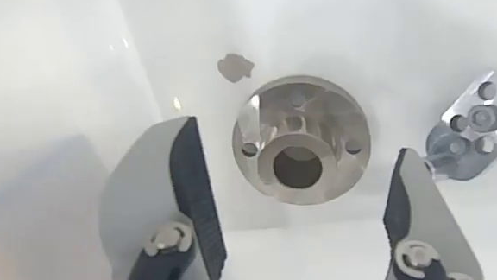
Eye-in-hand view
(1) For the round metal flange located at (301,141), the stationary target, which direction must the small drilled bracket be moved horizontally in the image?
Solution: left
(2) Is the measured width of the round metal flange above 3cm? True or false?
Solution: true
